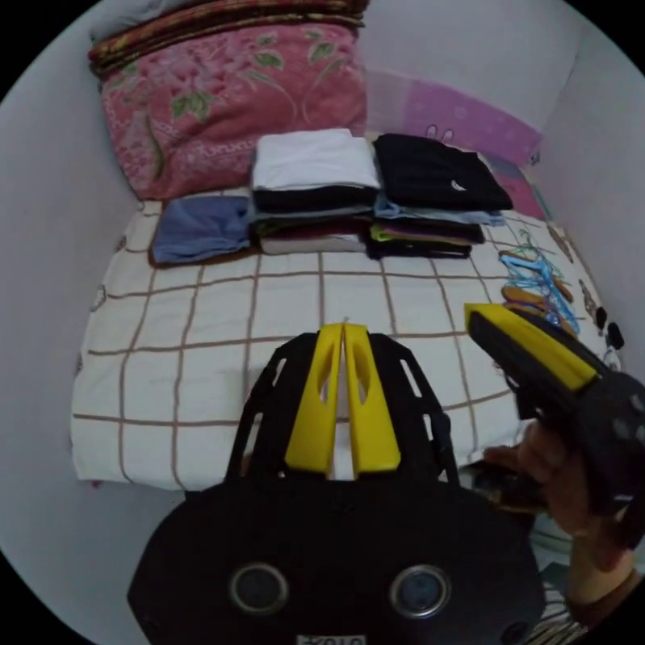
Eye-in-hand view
Of the surface at <500, 401> and the surface at <240, 162>, the shallower in depth is the surface at <500, 401>.
In this photo, of the surface at <310, 260> and the surface at <518, 231>, the more distant one is the surface at <518, 231>.
The surface at <424, 200> has a depth from the camera of 685 millimeters.
The estimated depth of the surface at <165, 192> from the camera is 1023 millimeters.
The camera depth at the surface at <384, 259> is 1007 millimeters.
The real-world distance between the surface at <165, 192> and the surface at <518, 231> is approximately 2433 millimeters.
